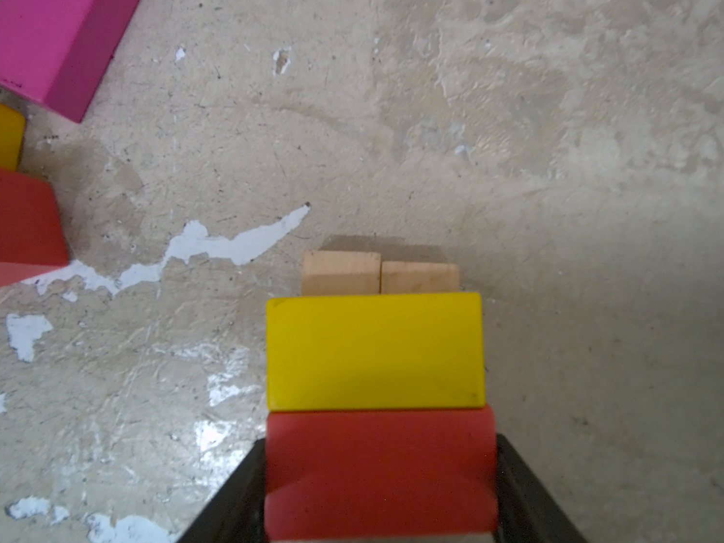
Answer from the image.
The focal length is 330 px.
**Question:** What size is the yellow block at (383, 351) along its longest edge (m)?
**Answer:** 0.057 m

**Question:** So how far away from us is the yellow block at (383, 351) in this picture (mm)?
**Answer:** 87 mm

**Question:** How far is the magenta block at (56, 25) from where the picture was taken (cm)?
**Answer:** 10.8 cm

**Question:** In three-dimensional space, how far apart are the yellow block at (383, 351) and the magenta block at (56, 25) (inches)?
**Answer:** 5.7 in

